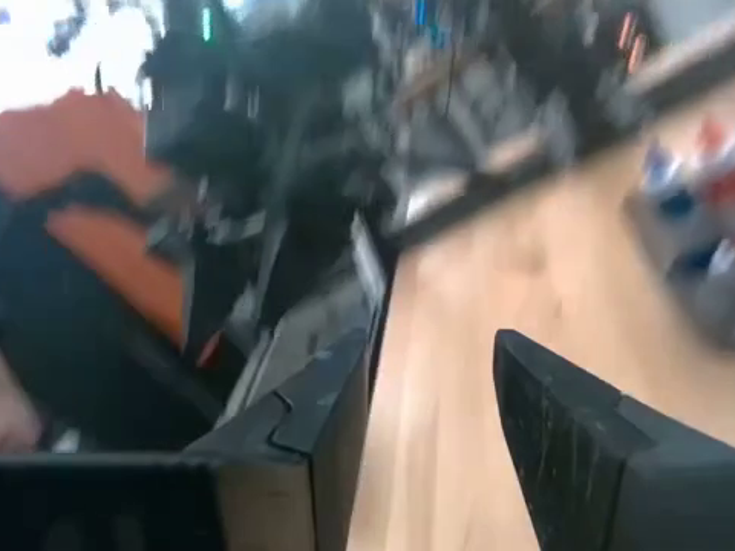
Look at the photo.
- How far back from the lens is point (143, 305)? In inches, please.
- Roughly 51.3 inches.
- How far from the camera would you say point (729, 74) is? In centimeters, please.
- Roughly 60.9 centimeters.
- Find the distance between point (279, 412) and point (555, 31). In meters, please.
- Roughly 0.669 meters.
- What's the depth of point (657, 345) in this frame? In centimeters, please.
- Roughly 38.6 centimeters.
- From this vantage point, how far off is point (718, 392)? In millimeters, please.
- Roughly 327 millimeters.
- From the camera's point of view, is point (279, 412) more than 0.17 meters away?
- No.
